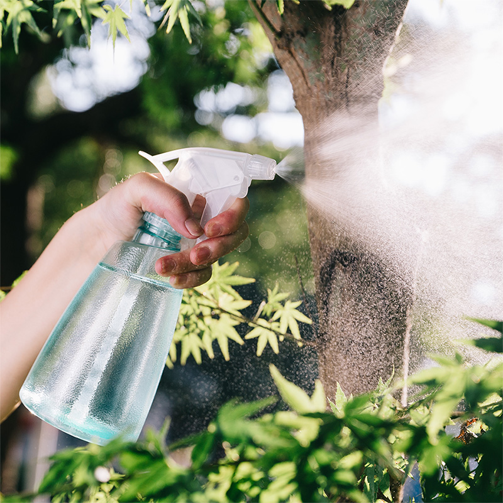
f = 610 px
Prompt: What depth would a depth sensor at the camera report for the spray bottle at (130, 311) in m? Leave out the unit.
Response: 0.457

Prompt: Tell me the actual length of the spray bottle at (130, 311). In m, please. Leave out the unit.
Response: 0.241

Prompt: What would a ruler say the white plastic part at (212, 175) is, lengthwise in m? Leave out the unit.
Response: 0.100

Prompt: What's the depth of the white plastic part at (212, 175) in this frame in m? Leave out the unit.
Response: 0.445

